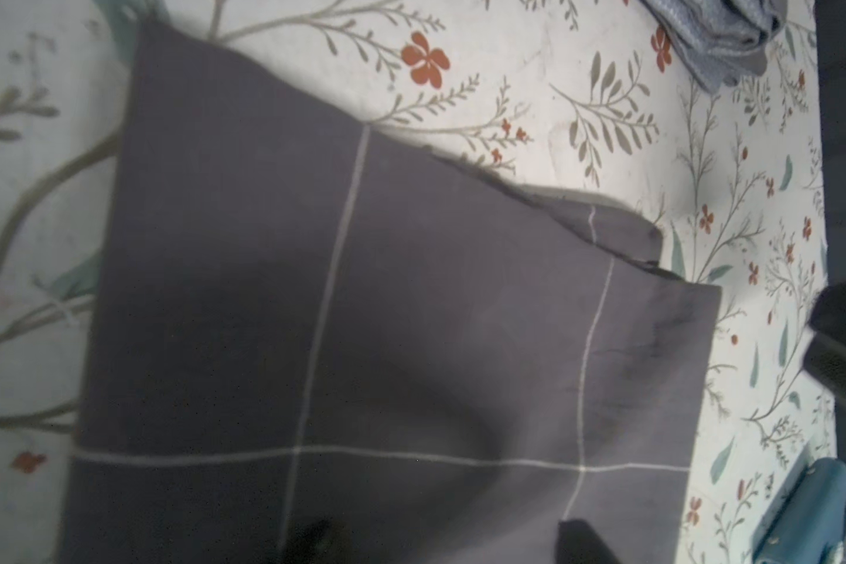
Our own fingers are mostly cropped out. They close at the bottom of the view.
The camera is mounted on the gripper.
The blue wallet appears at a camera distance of 9.3 inches.
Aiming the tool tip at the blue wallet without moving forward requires 8.5 inches right and 5.1 inches down.
